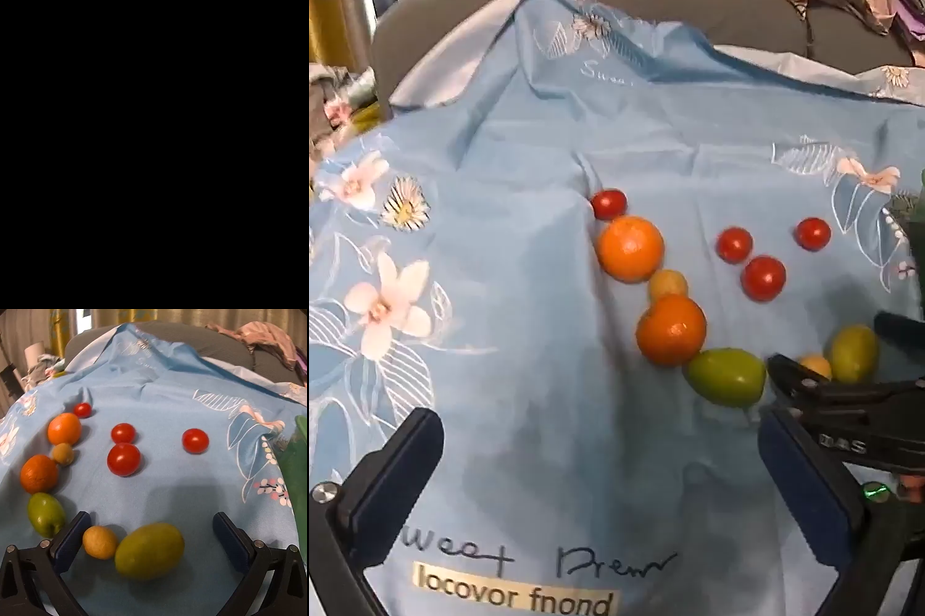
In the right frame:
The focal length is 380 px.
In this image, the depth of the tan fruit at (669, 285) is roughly 23.7 centimetres.
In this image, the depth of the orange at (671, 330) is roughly 20.5 centimetres.
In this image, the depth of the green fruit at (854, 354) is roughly 18.8 centimetres.
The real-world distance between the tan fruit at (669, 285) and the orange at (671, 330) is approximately 4.2 centimetres.
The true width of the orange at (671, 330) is 4.1 centimetres.
